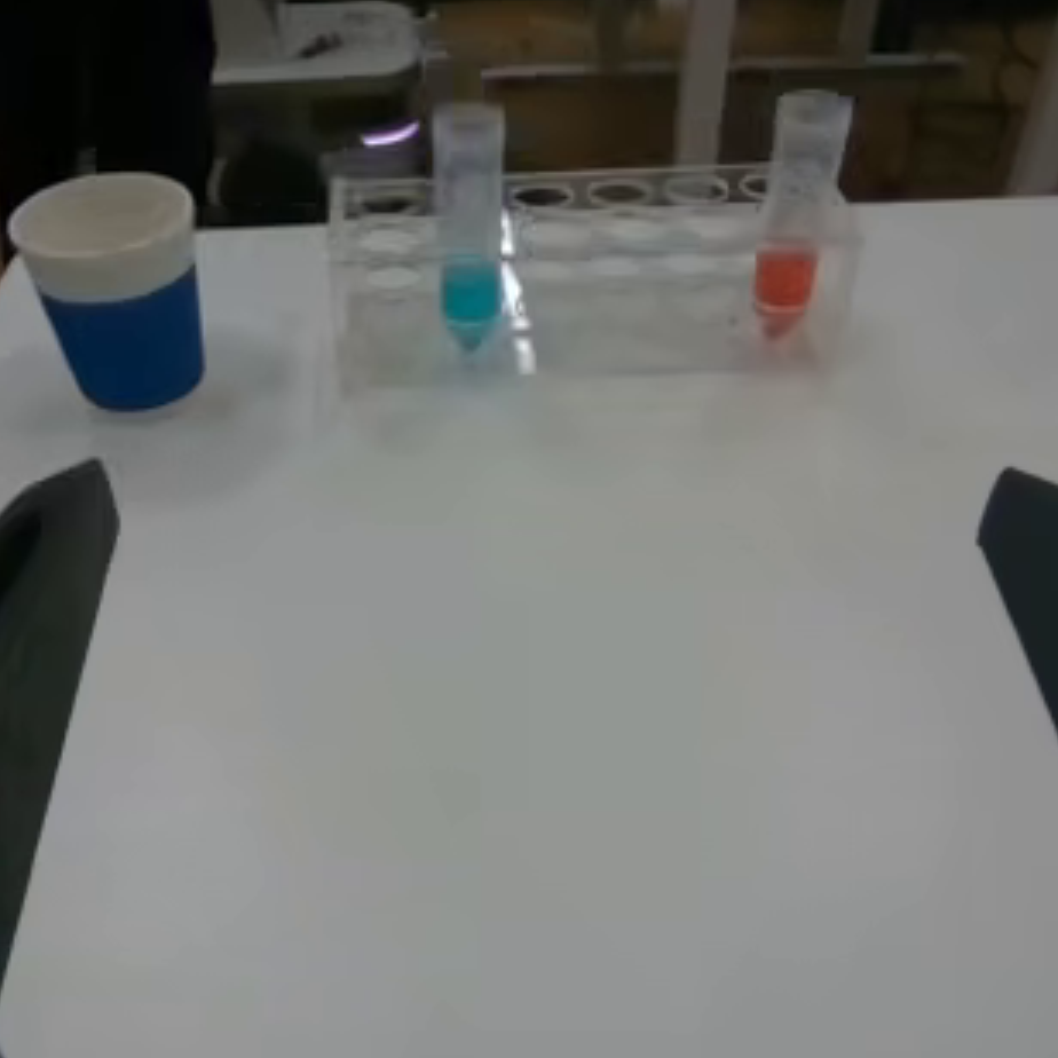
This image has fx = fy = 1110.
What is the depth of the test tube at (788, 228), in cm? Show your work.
Real size ≈ 10.5 cm
Edges: (766, 329), (819, 91)
Size in the image = √((819 − 766)² + (329 − 91)²) = 244 px
Depth = focal length × real size ÷ size in the image = 1110 × 10.5 ÷ 244 = 47.8 cm
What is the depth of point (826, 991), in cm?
31.4
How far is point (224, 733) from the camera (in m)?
0.39
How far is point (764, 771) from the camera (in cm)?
36.9
